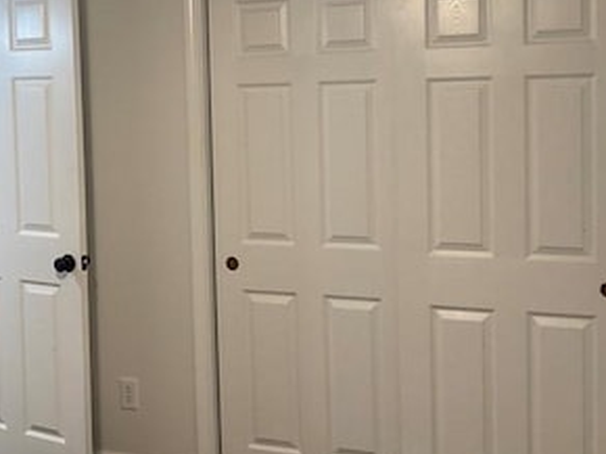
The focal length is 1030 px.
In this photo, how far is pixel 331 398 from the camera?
384 cm

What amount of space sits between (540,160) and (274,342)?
1175mm

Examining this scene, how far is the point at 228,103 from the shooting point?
3.79m

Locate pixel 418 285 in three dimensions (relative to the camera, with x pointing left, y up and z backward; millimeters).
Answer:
(-393, -197, -3616)

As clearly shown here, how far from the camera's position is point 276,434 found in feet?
12.9

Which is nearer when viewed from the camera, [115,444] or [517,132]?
[517,132]

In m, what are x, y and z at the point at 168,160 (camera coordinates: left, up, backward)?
(0.51, 0.25, -3.85)

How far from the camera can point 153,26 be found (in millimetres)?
3785

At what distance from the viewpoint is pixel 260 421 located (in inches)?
155

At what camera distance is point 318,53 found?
366 centimetres

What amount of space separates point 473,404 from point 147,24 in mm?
1792

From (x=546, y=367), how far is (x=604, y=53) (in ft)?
3.40

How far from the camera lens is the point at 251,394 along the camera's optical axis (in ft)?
12.9

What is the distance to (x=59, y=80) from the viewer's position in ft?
12.1

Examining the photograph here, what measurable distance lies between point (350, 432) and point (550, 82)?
143 cm

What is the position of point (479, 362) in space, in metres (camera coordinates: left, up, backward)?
(-0.59, -0.45, -3.60)

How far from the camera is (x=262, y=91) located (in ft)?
12.3

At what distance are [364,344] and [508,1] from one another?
51.0 inches

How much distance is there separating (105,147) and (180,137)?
33cm
